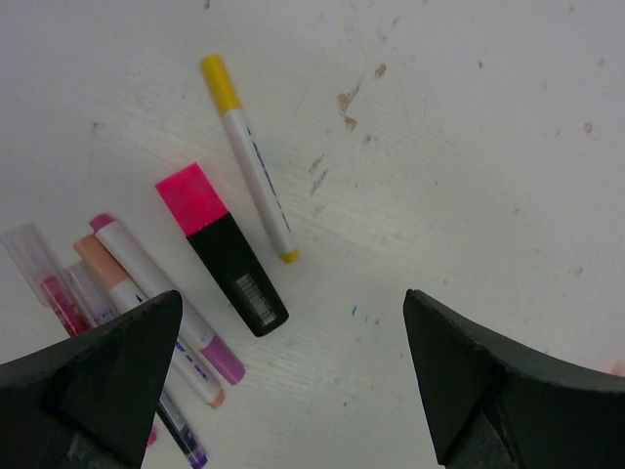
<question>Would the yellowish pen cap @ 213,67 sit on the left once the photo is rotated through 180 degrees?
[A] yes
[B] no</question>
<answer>B</answer>
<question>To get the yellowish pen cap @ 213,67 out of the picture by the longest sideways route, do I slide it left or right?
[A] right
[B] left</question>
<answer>A</answer>
